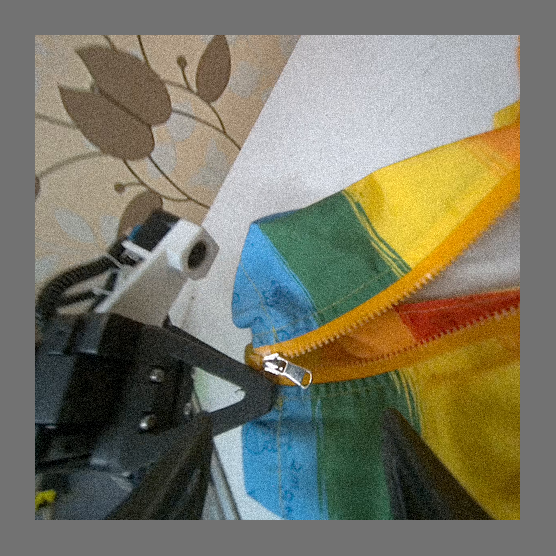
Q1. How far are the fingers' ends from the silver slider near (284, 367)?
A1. 2.3 in

